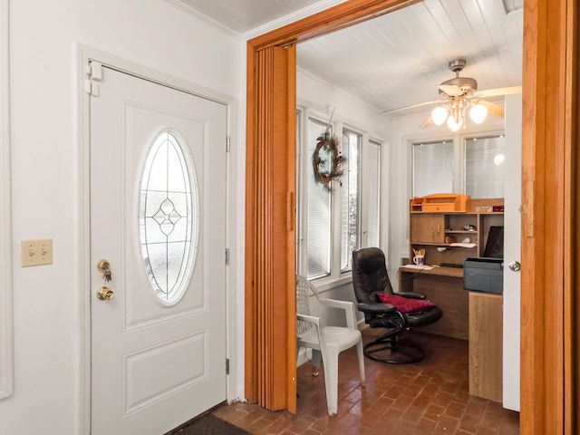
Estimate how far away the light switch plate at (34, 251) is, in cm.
168.1
